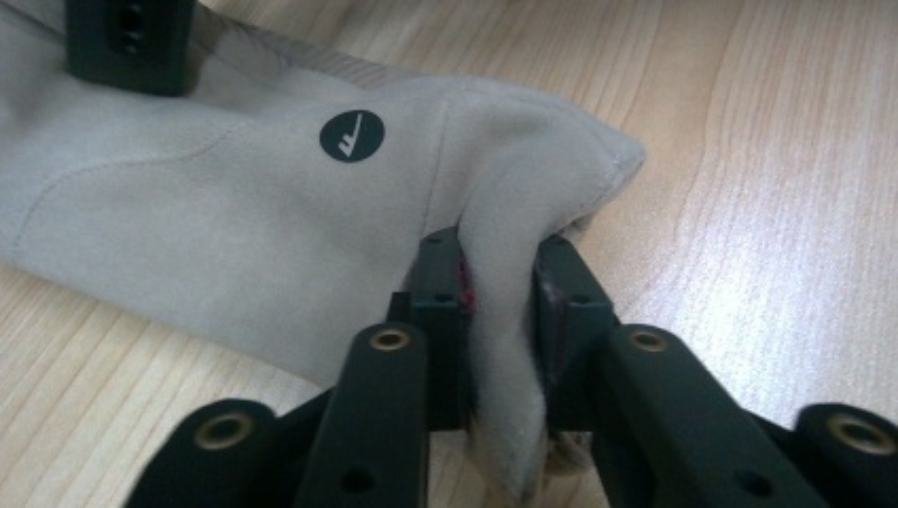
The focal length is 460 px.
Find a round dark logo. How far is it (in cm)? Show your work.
Pixel: (354, 130)
Edge pixels: (320, 136), (384, 136)
Size in pixels = 384 - 320 = 64 px
Physical size: about 1.7 cm
Depth = focal length * physical size / size in pixels = 460 * 1.7 / 64 = 12.2 cm
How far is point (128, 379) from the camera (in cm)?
12.0
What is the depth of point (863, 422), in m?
0.056
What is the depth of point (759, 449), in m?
0.049
